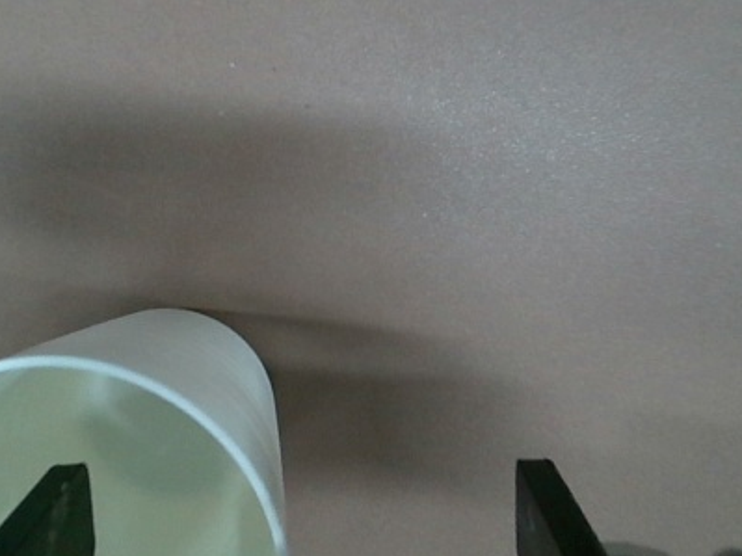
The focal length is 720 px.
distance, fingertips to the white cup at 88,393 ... 70 millimeters
